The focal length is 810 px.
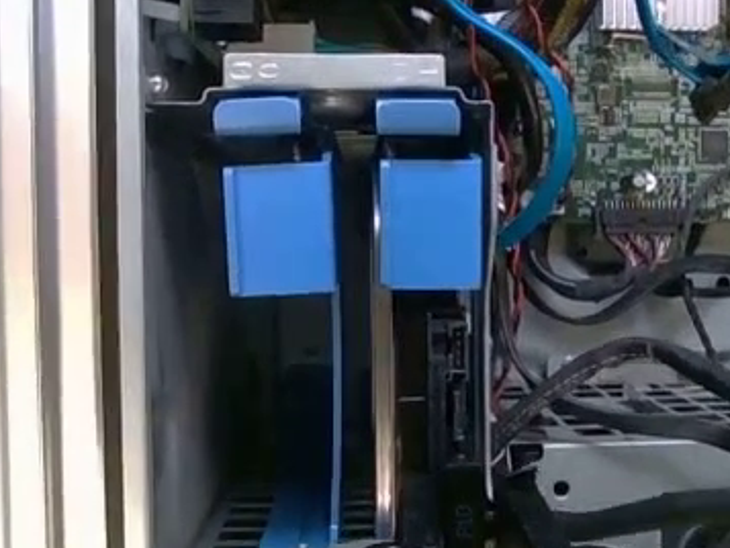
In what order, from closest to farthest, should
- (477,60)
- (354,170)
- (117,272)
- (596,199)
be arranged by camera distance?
(117,272) < (354,170) < (477,60) < (596,199)

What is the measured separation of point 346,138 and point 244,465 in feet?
0.484

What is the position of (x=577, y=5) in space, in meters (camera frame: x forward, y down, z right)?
(0.237, -0.080, 0.064)

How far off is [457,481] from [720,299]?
0.197m

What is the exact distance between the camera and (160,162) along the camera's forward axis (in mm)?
163

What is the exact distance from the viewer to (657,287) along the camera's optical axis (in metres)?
0.302

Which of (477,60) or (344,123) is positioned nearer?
(344,123)

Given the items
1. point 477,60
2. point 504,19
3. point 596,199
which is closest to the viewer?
point 477,60

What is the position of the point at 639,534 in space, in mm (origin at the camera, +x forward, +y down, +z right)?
(220, 72, 75)

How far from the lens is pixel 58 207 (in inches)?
12.16

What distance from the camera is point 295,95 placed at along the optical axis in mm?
163

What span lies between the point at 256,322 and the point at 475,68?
132mm

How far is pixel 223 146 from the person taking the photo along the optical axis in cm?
16.4

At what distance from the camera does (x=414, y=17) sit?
254mm

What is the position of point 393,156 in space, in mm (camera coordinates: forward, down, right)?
(164, -24, 6)

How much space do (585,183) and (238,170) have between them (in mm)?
175

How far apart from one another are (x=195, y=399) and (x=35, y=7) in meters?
0.184

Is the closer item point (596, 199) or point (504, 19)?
point (504, 19)

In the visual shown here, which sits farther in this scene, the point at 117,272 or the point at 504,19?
the point at 504,19

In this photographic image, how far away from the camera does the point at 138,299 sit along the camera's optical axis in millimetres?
153

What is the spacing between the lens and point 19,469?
313 millimetres

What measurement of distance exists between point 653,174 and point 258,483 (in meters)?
0.180

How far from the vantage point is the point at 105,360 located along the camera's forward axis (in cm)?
31.1
